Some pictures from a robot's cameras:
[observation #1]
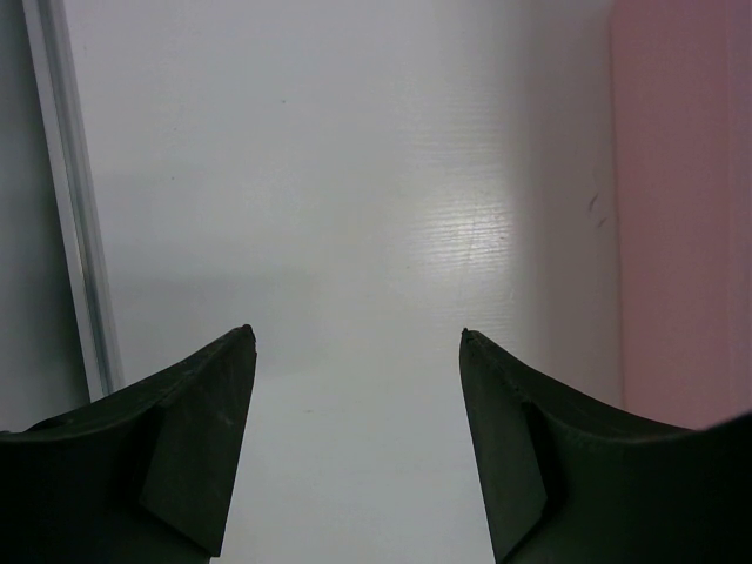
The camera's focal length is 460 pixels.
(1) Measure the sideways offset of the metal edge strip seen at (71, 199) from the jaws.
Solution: left by 7.9 inches
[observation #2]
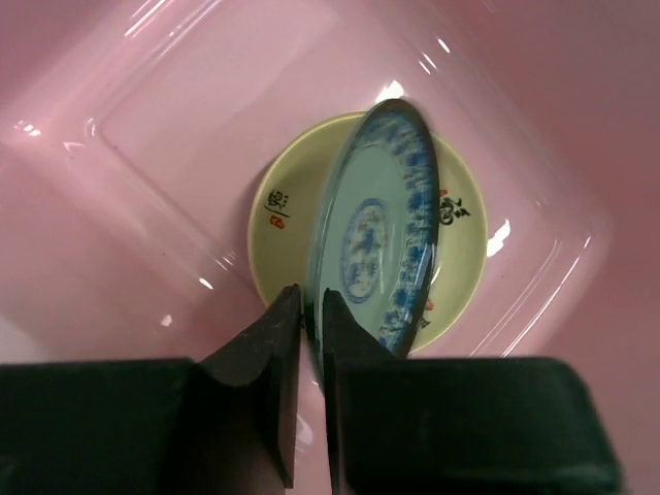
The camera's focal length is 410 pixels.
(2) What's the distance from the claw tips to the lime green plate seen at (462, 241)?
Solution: 5.8 inches
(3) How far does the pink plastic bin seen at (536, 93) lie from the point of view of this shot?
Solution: 10.8 inches
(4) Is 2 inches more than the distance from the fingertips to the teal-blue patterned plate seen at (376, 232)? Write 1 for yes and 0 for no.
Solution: 0
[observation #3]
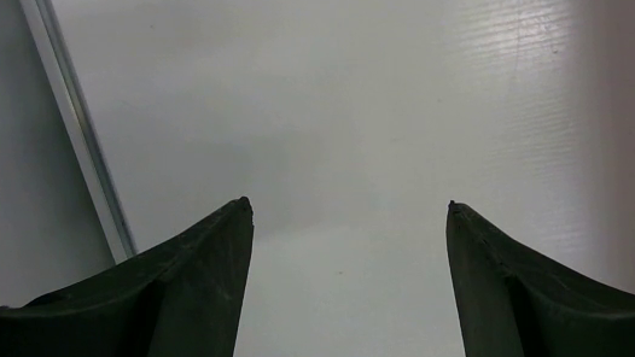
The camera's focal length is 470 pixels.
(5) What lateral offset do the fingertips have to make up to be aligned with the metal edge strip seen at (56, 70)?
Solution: left by 7.1 inches
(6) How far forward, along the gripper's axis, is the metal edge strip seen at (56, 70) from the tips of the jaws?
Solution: 5.4 inches
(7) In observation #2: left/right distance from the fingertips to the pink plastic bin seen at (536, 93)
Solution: right by 5.8 inches
